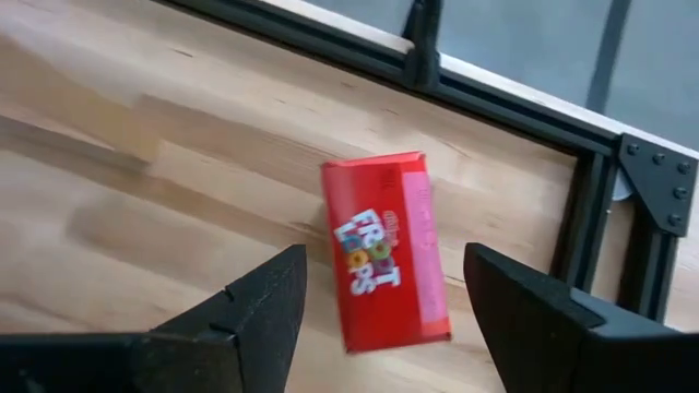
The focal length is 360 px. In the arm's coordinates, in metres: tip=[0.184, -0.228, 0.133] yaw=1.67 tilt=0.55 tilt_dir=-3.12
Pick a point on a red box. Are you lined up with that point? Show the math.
Red box: at (384, 251)
Where the gripper would land: (381, 257)
Error right in the image ≈ 0.001 m
Error up in the image ≈ 0.002 m
Image right, in the arm's axes = (cos(yaw), sin(yaw)) = (cos(1.67), sin(1.67)) = (-0.099, 0.995)
Image up, in the arm's axes = (-sin(yaw), cos(yaw)) = (-0.995, -0.099)
Move = error right × image right + error up × image up = 0.001 × (-0.099, 0.995) + 0.002 × (-0.995, -0.099) = (-0.002, 0.001) m
Goal = tip + move = (0.184, -0.228) + (-0.002, 0.001) = (0.182, -0.227) m
Distance to move = √((-0.002)² + 0.001²) = 0.002 m
Lined up (within 0.02 m)? 0.002 < 0.02, so yes
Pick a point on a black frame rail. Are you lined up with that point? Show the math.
Black frame rail: at (513, 109)
Where the gripper would land: (381, 257)
Error right in the image ≈ 0.117 m
Error up in the image ≈ 0.114 m
Image right, in the arm's axes = (cos(yaw), sin(yaw)) = (cos(1.67), sin(1.67)) = (-0.099, 0.995)
Image up, in the arm's axes = (-sin(yaw), cos(yaw)) = (-0.995, -0.099)
Move = error right × image right + error up × image up = 0.117 × (-0.099, 0.995) + 0.114 × (-0.995, -0.099) = (-0.125, 0.105) m
Goal = tip + move = (0.184, -0.228) + (-0.125, 0.105) = (0.059, -0.123) m
Distance to move = √((-0.125)² + 0.105²) = 0.163 m
Lined up (within 0.02 m)? 0.163 ≥ 0.02, so no
